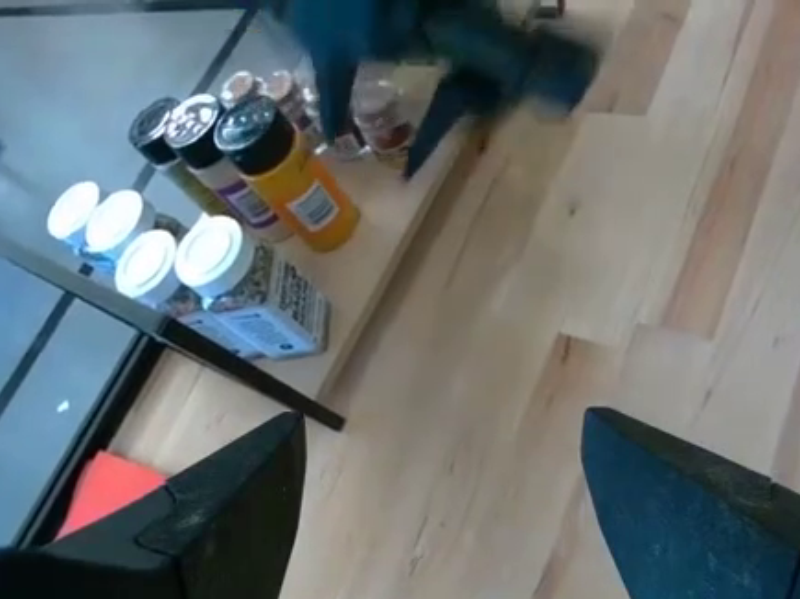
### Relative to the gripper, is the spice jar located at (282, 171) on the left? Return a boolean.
true

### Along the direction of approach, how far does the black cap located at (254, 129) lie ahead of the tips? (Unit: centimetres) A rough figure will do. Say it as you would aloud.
twenty-seven centimetres

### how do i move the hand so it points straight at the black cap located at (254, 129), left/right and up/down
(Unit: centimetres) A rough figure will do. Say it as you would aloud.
nine centimetres to the left, five centimetres up

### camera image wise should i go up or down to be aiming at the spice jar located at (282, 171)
up

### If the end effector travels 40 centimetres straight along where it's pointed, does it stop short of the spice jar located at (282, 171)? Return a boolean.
false

